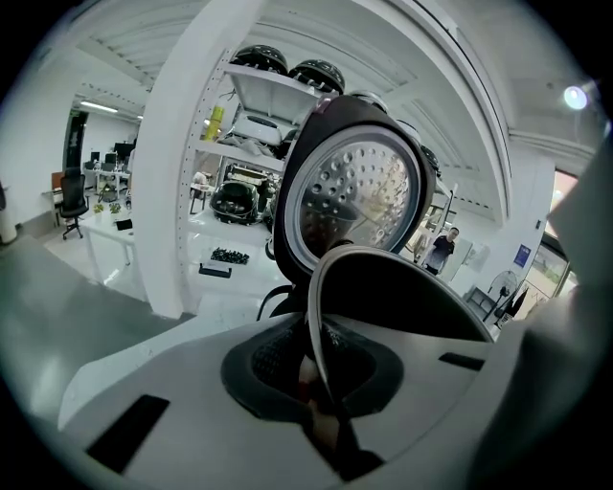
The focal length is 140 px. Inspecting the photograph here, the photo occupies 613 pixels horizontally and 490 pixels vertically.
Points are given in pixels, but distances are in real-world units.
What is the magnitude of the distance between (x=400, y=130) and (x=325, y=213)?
0.496ft

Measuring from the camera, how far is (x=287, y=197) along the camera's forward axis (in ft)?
0.499

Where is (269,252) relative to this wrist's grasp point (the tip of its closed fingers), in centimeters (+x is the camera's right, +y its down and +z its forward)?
(-19.4, -1.0, 62.4)

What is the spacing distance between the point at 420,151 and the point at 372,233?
0.152 meters

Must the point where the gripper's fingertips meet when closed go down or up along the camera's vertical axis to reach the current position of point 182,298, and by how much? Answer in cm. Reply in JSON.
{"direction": "down", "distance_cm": 33.0}

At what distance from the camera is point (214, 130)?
1.711 ft

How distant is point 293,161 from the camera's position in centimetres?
13.0

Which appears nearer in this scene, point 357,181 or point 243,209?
point 357,181

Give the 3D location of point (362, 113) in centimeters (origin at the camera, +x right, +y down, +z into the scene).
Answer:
(6.0, -13.8, 11.6)

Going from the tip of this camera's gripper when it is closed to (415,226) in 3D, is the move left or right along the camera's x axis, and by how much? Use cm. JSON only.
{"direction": "right", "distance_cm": 20.2}

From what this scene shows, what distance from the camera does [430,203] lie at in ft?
0.698

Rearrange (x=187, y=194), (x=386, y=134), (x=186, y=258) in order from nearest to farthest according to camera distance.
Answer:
(x=386, y=134)
(x=187, y=194)
(x=186, y=258)

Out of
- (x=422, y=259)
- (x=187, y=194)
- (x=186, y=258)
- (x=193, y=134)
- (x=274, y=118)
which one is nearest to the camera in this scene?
(x=193, y=134)

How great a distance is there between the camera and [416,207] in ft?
0.720

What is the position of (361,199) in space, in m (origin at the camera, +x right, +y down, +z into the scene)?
(0.079, -0.063, 0.193)

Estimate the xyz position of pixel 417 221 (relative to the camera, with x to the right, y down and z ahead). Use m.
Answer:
(0.211, -0.042, 0.234)

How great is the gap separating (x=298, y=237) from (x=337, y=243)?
6.8cm

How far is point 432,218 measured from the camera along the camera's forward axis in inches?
160.28

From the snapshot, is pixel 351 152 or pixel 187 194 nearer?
pixel 351 152

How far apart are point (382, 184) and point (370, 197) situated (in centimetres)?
2.8

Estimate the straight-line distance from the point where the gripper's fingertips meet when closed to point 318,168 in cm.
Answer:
14.0

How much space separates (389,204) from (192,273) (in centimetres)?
109.2

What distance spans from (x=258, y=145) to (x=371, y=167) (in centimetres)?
63.0

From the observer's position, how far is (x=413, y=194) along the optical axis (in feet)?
0.676

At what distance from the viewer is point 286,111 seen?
826 millimetres

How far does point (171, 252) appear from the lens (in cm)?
64.5

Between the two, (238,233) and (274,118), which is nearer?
(238,233)
